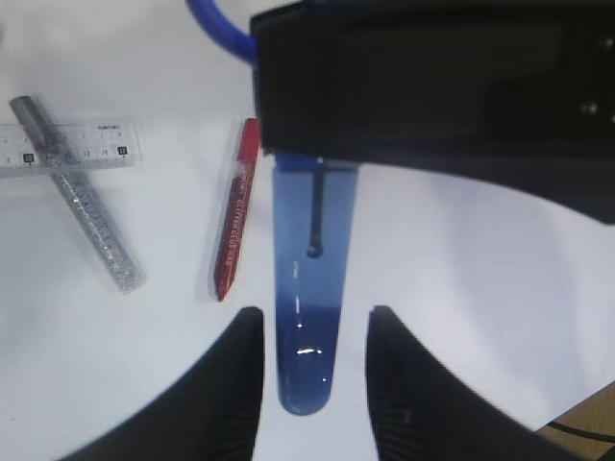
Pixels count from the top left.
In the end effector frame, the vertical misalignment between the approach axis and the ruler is 0.8 centimeters up.
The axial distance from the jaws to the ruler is 18.1 centimeters.
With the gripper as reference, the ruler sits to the left.
